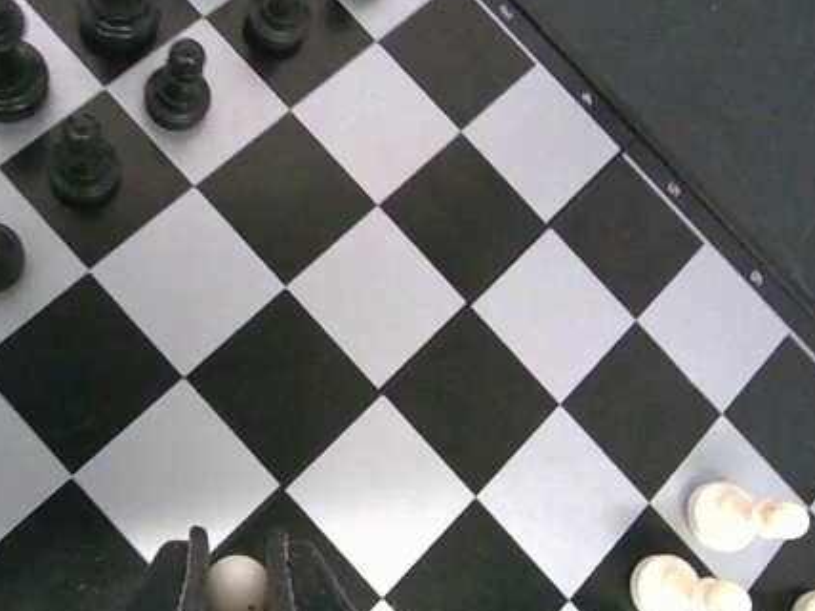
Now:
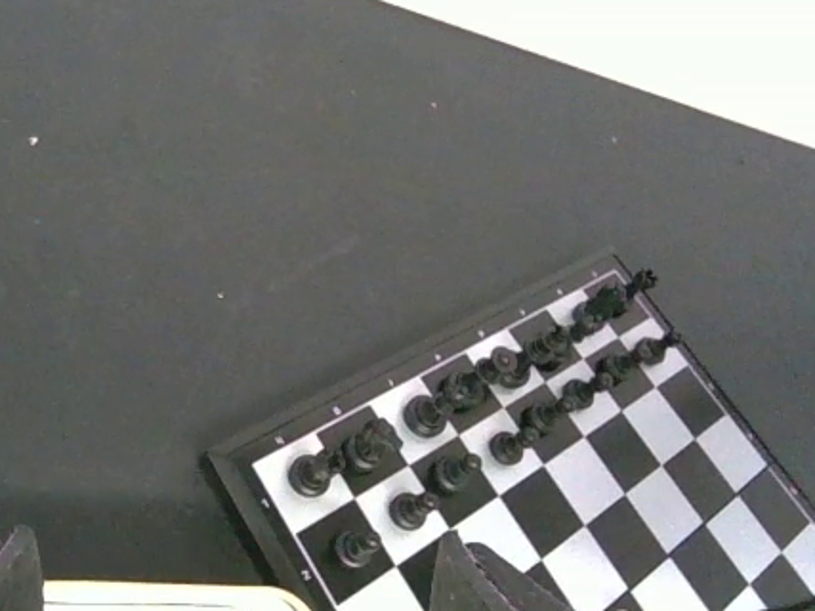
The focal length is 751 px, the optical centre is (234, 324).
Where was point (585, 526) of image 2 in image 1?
[183, 377]
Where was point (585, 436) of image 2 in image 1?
[196, 185]
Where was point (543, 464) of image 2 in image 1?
[87, 272]
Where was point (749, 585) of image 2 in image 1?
[558, 408]
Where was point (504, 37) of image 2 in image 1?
out of view
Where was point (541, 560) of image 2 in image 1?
[71, 480]
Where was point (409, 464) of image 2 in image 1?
out of view
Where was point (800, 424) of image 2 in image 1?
[716, 47]
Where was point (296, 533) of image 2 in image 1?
out of view
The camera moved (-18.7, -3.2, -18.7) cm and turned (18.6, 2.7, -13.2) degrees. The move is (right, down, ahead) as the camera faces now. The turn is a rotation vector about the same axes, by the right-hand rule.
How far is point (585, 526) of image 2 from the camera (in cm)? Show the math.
In image 1: (183, 377)
Lens distortion: small
Without the rotation = (183, 377) rotated by (-18.6, -2.7, 13.2) degrees = (101, 617)
Shift in x = 101 - 585 = -484 px
Pixels from centre = 101 - 234 = -133 px
Depth = (focal length · move right - pixels from centre · move ahead) / shift = (751 · (-18.7) - (-133) · (-18.7)) / (-484) = (-14043.7 - 2487.1) / (-484) = -16530.8 / (-484) = 34.2 cm
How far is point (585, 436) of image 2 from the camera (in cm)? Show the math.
In image 1: (196, 185)
Lens distortion: small
Without the rotation = (196, 185) rotated by (-18.6, -2.7, 13.2) degrees = (165, 420)
Shift in x = 165 - 585 = -420 px
Pixels from centre = 165 - 234 = -69 px
Depth = (focal length · move right - pixels from centre · move ahead) / shift = (751 · (-18.7) - (-69) · (-18.7)) / (-420) = (-14043.7 - 1290.3) / (-420) = -15334 / (-420) = 36.5 cm
